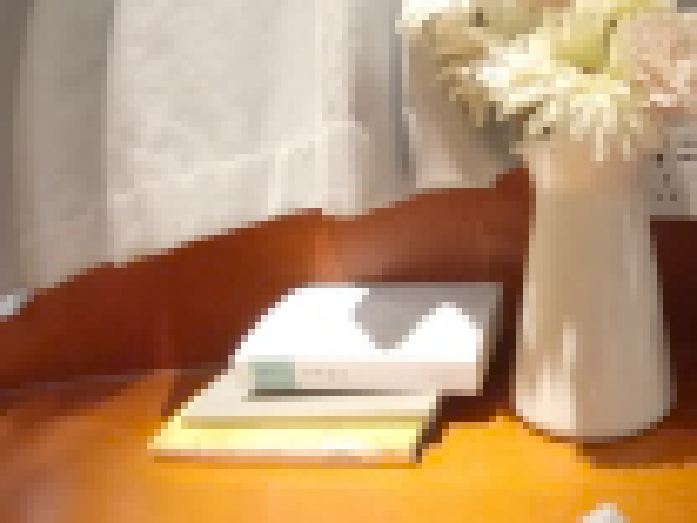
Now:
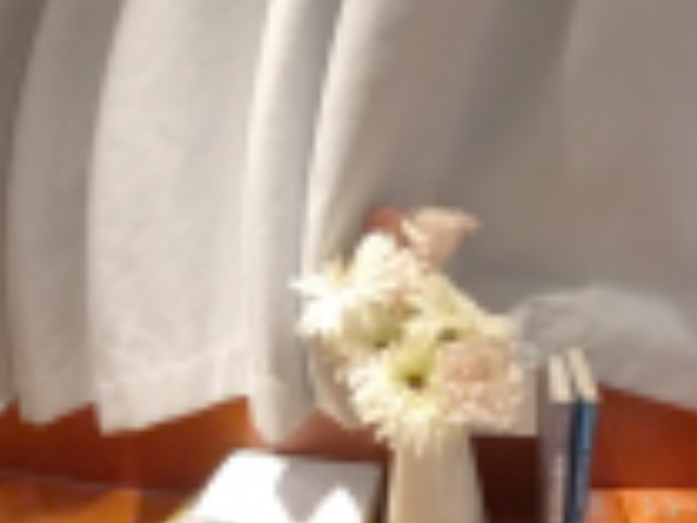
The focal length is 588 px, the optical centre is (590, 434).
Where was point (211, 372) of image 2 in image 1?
[266, 175]
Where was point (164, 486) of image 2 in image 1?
[208, 358]
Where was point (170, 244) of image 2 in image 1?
[219, 22]
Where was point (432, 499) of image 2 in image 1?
[595, 280]
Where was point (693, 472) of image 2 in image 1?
out of view
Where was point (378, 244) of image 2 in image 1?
out of view
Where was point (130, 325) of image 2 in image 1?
[160, 117]
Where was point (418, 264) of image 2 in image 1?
out of view
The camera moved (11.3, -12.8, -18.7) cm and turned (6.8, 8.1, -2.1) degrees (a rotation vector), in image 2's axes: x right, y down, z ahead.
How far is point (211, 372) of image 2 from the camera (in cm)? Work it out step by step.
Same point in image 1: (266, 175)
Lens distortion: too large to triangulate
Depth by eye ≈ 62.3 cm
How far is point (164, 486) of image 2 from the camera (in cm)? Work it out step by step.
Same point in image 1: (208, 358)
Lens distortion: too large to triangulate
Depth by eye ≈ 73.4 cm
